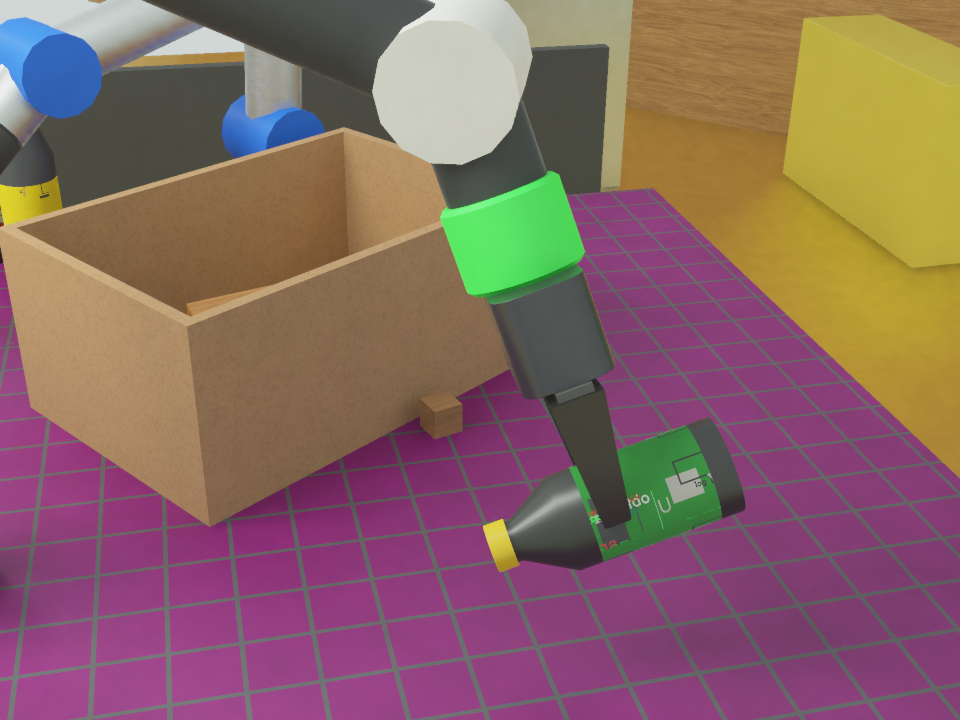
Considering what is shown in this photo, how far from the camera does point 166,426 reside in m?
0.912

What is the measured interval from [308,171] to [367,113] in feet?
1.643

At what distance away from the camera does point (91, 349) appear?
3.126ft

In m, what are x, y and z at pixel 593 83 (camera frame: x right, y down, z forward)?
(0.163, -0.397, 1.747)

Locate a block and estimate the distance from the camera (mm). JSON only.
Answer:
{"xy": [440, 414], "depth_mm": 1027}

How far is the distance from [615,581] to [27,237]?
1.765 ft

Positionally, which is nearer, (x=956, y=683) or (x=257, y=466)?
(x=956, y=683)

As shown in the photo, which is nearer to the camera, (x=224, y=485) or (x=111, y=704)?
(x=111, y=704)

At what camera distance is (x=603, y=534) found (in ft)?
2.341

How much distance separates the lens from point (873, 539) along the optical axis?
36.11 inches

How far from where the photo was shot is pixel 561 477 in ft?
2.396

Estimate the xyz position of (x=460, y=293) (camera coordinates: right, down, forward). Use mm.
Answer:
(-17, -58, 1054)

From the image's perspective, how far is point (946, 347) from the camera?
302.6cm

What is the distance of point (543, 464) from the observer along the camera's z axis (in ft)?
3.290

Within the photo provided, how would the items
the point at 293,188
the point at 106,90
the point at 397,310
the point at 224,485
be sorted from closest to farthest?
the point at 224,485 < the point at 397,310 < the point at 293,188 < the point at 106,90

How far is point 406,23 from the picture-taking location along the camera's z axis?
0.650 meters

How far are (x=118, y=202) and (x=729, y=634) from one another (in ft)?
2.061

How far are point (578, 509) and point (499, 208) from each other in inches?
7.22
